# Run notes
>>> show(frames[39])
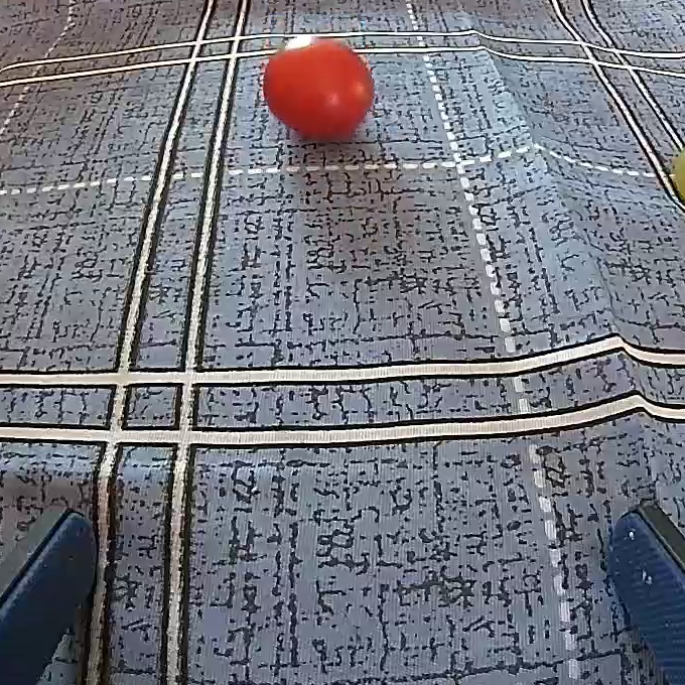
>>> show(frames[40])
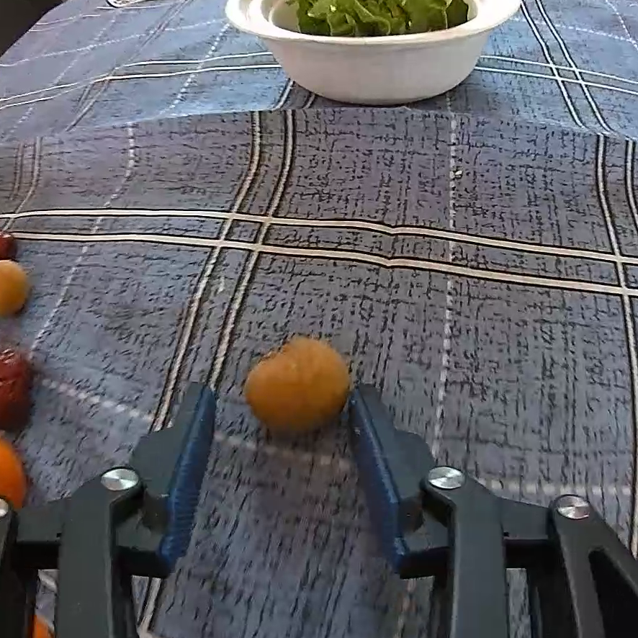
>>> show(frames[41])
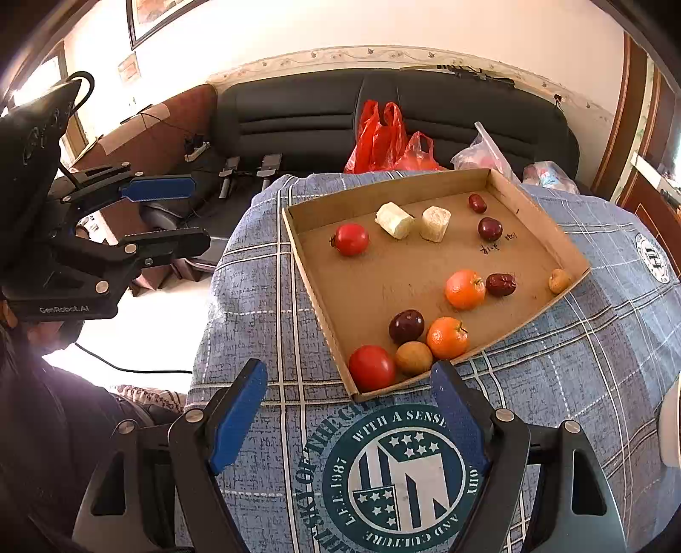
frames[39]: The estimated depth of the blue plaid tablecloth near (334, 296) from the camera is 146 millimeters.
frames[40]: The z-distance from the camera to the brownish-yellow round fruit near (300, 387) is 114 millimeters.
